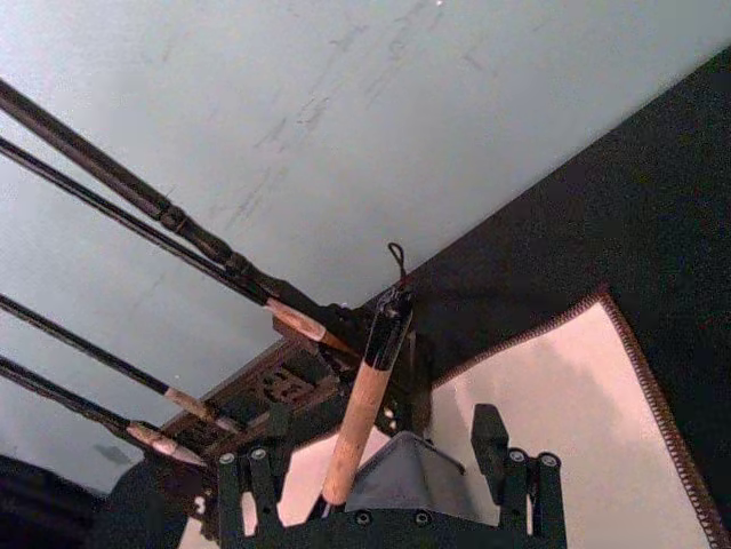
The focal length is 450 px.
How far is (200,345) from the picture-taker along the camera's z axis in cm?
56.9

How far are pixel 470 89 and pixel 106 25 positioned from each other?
10.63 inches

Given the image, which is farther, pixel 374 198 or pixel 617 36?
pixel 374 198

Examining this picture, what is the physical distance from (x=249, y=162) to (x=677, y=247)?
1.037 feet

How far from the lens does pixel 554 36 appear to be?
11.82 inches

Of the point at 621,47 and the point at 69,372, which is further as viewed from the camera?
the point at 69,372

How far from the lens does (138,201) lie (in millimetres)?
226

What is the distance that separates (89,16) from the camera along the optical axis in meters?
0.323

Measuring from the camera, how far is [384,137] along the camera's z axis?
361 mm

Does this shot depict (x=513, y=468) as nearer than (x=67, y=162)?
Yes

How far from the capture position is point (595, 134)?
1.112ft

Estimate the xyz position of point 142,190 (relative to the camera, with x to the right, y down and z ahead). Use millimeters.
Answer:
(-111, -43, 225)

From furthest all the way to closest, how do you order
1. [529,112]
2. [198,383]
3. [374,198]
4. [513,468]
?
[198,383] → [374,198] → [529,112] → [513,468]

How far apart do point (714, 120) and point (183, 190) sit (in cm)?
40.2

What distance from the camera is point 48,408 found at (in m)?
0.723

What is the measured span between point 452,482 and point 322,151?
10.47 inches

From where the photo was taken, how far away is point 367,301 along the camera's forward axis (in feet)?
1.585

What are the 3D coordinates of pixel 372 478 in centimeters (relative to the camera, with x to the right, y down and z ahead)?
(0.5, 10.6, 23.2)

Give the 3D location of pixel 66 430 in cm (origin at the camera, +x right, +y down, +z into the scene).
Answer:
(-50.9, 26.8, 76.6)

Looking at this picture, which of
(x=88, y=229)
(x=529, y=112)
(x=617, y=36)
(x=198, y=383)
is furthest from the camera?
(x=198, y=383)

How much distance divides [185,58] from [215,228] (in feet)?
0.516

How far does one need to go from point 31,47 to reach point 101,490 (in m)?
0.911

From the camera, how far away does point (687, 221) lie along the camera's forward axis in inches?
9.21
